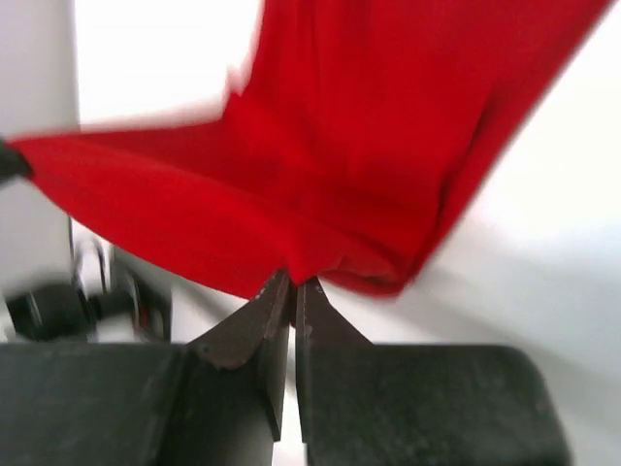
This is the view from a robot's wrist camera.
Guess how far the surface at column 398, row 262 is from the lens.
23.7cm

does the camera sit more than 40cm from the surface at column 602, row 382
nope

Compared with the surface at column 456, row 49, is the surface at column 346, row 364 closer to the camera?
yep

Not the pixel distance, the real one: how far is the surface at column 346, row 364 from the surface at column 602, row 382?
22.0cm

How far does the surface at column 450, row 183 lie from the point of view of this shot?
22.4cm

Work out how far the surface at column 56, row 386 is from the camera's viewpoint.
3.2cm

